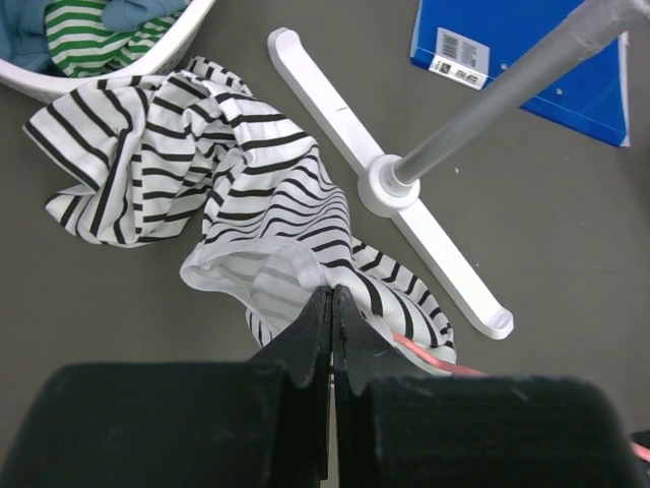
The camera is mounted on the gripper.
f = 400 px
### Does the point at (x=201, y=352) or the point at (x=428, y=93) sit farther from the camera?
the point at (x=428, y=93)

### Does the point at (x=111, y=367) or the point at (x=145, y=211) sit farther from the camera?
the point at (x=145, y=211)

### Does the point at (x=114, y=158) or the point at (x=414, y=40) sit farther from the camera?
the point at (x=414, y=40)

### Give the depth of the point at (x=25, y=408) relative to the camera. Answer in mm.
284 mm

